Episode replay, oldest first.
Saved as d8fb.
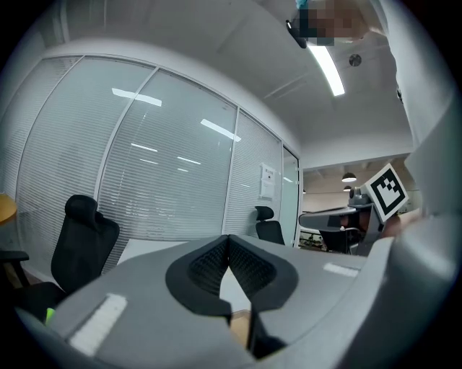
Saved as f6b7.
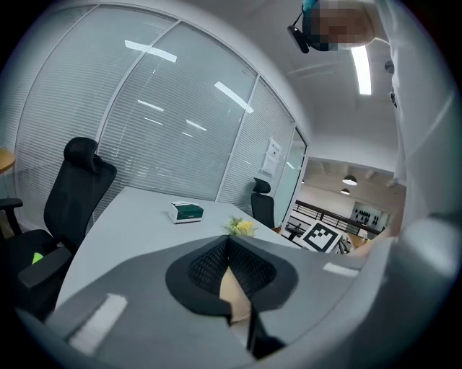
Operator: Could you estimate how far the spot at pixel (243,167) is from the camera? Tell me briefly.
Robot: Close to 122.0 cm.
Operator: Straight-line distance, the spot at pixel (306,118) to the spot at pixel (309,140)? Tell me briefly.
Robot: About 57.9 cm apart.
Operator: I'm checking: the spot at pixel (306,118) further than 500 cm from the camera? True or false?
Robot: False
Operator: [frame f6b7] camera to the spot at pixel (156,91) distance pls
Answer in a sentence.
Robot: I'd estimate 57.3 cm.
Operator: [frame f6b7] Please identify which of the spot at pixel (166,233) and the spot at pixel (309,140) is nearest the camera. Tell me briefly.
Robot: Looks like the spot at pixel (166,233).
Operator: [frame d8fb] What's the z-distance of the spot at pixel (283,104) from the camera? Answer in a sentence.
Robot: That's 209.8 cm.
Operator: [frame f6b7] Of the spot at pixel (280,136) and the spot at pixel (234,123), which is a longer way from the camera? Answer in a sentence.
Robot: That's the spot at pixel (280,136).
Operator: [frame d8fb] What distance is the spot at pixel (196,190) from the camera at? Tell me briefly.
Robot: Depth: 92.9 cm.
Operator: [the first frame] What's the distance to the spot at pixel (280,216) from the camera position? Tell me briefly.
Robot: Estimated at 172.8 cm.
